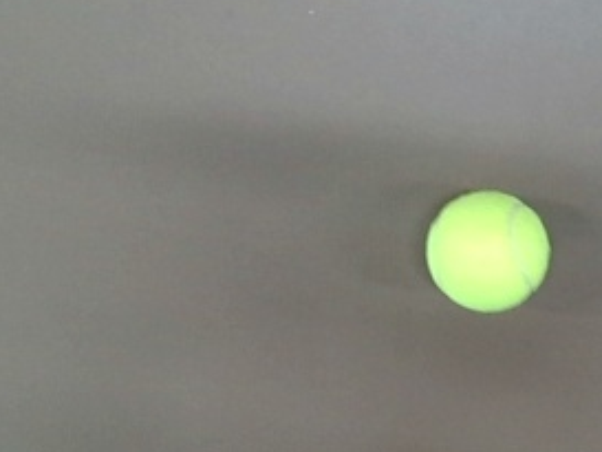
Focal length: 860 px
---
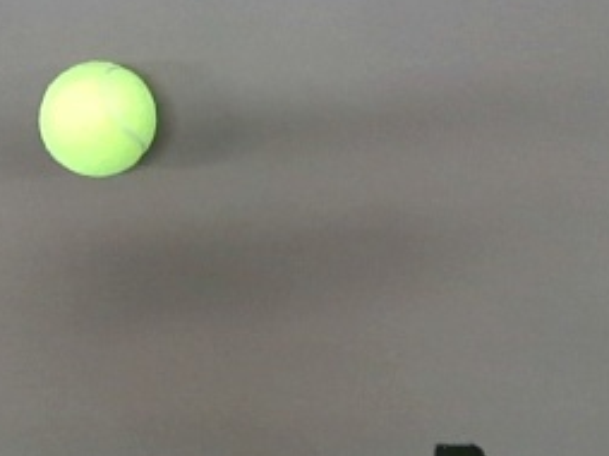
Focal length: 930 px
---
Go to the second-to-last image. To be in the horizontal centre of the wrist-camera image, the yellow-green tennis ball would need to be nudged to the left.
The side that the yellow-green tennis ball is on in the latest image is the left.
